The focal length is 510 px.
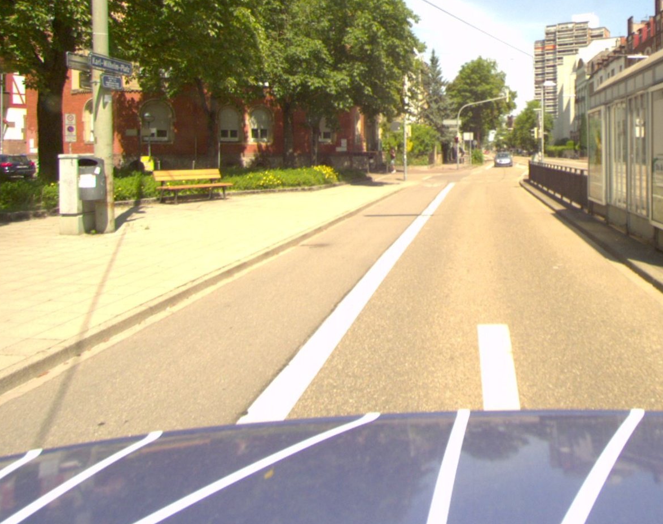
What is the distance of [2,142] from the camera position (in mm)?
40734

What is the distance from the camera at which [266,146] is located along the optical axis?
125 ft

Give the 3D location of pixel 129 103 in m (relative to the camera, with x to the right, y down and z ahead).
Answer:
(-11.67, -9.62, 33.61)

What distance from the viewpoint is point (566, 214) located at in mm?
11130

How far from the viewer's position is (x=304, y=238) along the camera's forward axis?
33.5 ft

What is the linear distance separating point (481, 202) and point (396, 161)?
21545mm

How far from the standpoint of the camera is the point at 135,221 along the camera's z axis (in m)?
12.5

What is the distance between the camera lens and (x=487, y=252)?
8.02 metres

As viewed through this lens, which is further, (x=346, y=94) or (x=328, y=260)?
(x=346, y=94)

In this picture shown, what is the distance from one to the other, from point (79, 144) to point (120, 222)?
26.6 meters

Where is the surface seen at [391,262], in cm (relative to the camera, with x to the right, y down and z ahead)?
(93, 2, 783)

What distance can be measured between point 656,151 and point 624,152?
176 centimetres

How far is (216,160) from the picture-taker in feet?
121

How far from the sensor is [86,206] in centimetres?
944

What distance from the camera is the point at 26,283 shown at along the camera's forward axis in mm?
7424

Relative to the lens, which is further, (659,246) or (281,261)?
(281,261)

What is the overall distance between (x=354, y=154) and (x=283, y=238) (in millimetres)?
30496

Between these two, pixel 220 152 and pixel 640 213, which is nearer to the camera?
pixel 640 213

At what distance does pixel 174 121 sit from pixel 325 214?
24.7 meters

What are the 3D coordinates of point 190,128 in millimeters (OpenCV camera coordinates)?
(-8743, -8734, 35599)

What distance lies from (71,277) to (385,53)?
1648cm

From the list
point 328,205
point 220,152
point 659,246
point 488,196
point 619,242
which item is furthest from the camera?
point 220,152

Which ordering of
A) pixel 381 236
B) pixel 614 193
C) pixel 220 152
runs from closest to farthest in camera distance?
pixel 614 193
pixel 381 236
pixel 220 152
